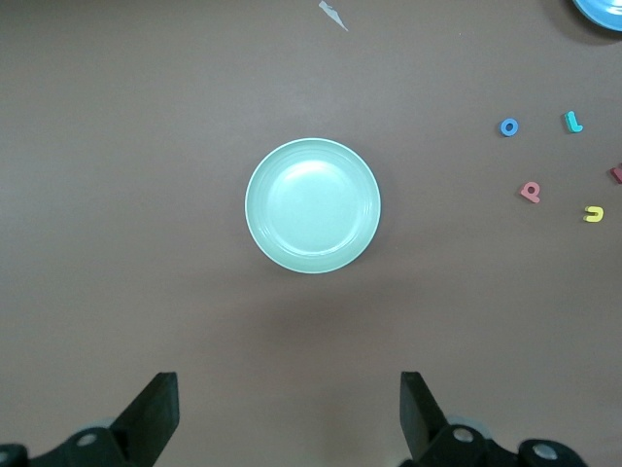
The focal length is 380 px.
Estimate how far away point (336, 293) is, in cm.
59.5
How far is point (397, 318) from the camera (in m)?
0.602
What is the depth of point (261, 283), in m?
0.593
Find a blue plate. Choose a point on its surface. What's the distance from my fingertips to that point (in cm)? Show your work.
Where the fingertips would meet: pixel (290, 380), depth ≈ 16.4 cm
Blue plate: pixel (312, 194), depth ≈ 56.8 cm
Forward = object depth - fingertip depth = 56.8 - 16.4 = 40.4 cm
Right of the fingertips ≈ 0.8 cm
Down from the fingertips ≈ -12.8 cm
Straight-line distance = √(forward² + right² + down²) = √(40.4² + 0.8² + (-12.8)²) = 42.4 cm
